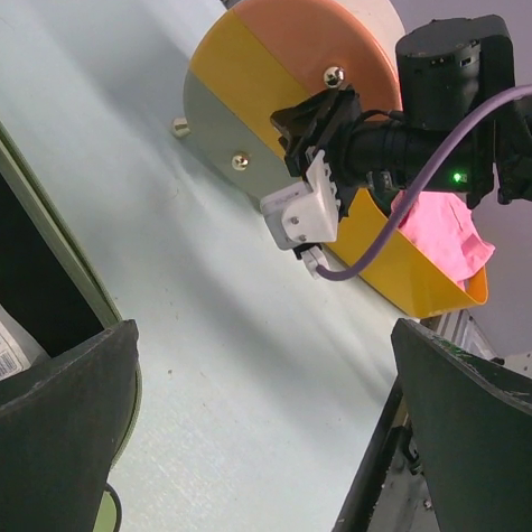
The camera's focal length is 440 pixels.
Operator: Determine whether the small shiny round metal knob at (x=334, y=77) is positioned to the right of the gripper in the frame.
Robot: yes
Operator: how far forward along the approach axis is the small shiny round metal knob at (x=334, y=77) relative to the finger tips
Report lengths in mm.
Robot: 330 mm
